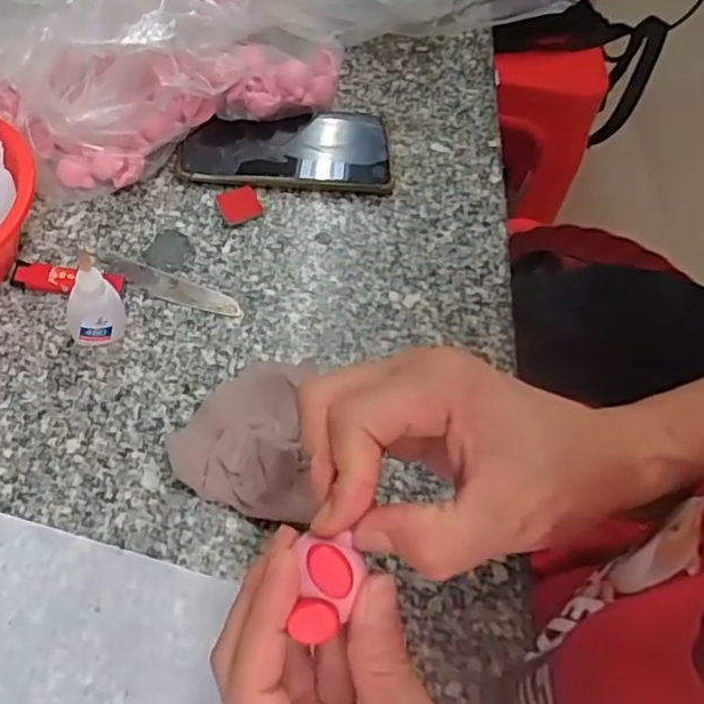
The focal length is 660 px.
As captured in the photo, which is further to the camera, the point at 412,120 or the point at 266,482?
the point at 412,120

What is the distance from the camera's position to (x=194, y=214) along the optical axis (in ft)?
1.512

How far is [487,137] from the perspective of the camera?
1.823ft

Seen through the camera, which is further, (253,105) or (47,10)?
(253,105)

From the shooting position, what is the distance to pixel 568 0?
25.75 inches

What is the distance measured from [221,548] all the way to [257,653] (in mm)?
141

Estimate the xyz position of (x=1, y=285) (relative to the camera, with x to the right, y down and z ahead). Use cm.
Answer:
(-23.3, -4.2, 39.9)

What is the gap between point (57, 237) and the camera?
0.426 meters

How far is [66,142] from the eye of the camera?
0.419 m

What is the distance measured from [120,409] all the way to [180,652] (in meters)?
0.127

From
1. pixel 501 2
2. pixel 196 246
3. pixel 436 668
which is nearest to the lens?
pixel 436 668

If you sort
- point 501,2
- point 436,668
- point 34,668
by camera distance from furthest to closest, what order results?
point 501,2
point 436,668
point 34,668

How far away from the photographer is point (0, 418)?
0.363 metres

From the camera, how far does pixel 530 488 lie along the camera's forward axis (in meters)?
0.246

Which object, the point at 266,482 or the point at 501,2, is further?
the point at 501,2

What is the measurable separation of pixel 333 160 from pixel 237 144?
17.4 cm

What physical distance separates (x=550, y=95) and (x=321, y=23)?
0.599m

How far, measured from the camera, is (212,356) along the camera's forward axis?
414 mm

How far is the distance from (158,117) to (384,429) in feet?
1.055

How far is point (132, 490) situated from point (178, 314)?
11.4cm

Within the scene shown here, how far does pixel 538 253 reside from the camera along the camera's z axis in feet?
2.651

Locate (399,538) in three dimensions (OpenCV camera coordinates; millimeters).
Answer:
(11, 58, 242)

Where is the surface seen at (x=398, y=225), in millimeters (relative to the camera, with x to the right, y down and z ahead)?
(29, -95, 494)
